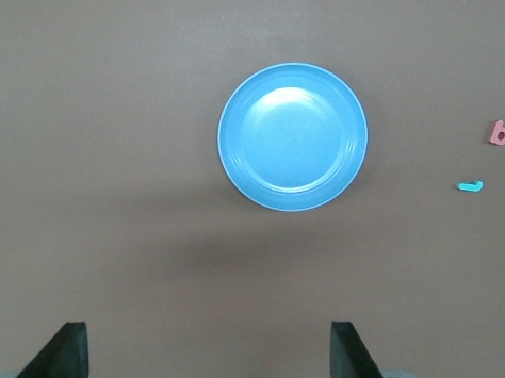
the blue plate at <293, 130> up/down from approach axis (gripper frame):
up: 8.7 cm
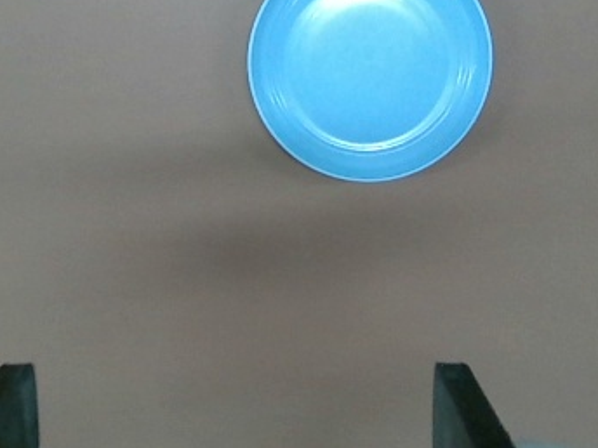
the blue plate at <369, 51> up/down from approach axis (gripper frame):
up: 8.7 cm
